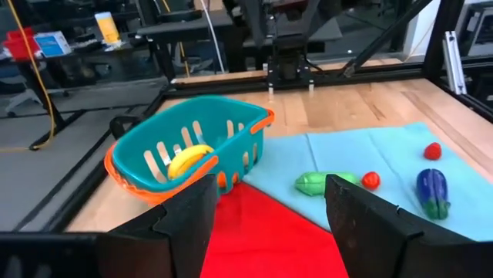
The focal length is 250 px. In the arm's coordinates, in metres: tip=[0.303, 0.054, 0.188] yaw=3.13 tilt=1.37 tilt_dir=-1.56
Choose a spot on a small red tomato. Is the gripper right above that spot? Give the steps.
Small red tomato: pixel (370, 181)
Spot straight below the gripper: below the image
Error right in the image ≈ 0.140 m
Error up in the image ≈ 0.182 m
Image right, in the arm's axes = (cos(yaw), sin(yaw)) = (cos(3.13), sin(3.13)) = (-1.000, 0.012)
Image up, in the arm's axes = (-sin(yaw), cos(yaw)) = (-0.012, -1.000)
Move = error right * image right + error up * image up = 0.140 * (-1.000, 0.012) + 0.182 * (-0.012, -1.000) = (-0.142, -0.180) m
New position = tip + move = (0.303, 0.054) + (-0.142, -0.180) = (0.161, -0.126) m
Distance to move = sqrt((-0.142)^2 + (-0.180)^2) = 0.229 m
Lined up (within 0.02 m)? 0.229 >= 0.02, so no
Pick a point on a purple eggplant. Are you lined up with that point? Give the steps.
Purple eggplant: pixel (432, 190)
Spot straight below the gripper: below the image
Error right in the image ≈ 0.201 m
Error up in the image ≈ 0.147 m
Image right, in the arm's axes = (cos(yaw), sin(yaw)) = (cos(3.13), sin(3.13)) = (-1.000, 0.012)
Image up, in the arm's axes = (-sin(yaw), cos(yaw)) = (-0.012, -1.000)
Move = error right * image right + error up * image up = 0.201 * (-1.000, 0.012) + 0.147 * (-0.012, -1.000) = (-0.203, -0.145) m
New position = tip + move = (0.303, 0.054) + (-0.203, -0.145) = (0.100, -0.091) m
Distance to move = sqrt((-0.203)^2 + (-0.145)^2) = 0.249 m
Lined up (within 0.02 m)? 0.249 >= 0.02, so no
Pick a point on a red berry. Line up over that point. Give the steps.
Red berry: pixel (432, 154)
Spot straight below the gripper: below the image
Error right in the image ≈ 0.256 m
Error up in the image ≈ 0.232 m
Image right, in the arm's axes = (cos(yaw), sin(yaw)) = (cos(3.13), sin(3.13)) = (-1.000, 0.012)
Image up, in the arm's axes = (-sin(yaw), cos(yaw)) = (-0.012, -1.000)
Move = error right * image right + error up * image up = 0.256 * (-1.000, 0.012) + 0.232 * (-0.012, -1.000) = (-0.259, -0.229) m
New position = tip + move = (0.303, 0.054) + (-0.259, -0.229) = (0.044, -0.175) m
Distance to move = sqrt((-0.259)^2 + (-0.229)^2) = 0.346 m
Lined up before moving (within 0.02 m)? 0.346 >= 0.02, so no
